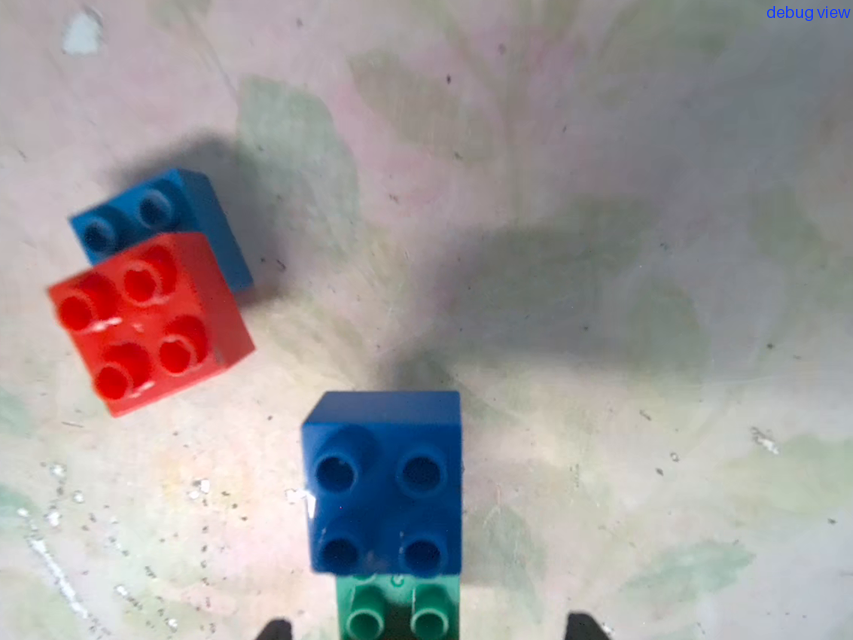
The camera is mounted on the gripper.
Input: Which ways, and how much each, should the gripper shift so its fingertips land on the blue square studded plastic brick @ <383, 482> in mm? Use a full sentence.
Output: The hand-frame displacement from the fingertips to the blue square studded plastic brick @ <383, 482> is 7 millimetres to the left, 21 millimetres up and 15 millimetres forward.
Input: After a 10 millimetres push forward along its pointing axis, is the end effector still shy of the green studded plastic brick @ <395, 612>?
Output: yes
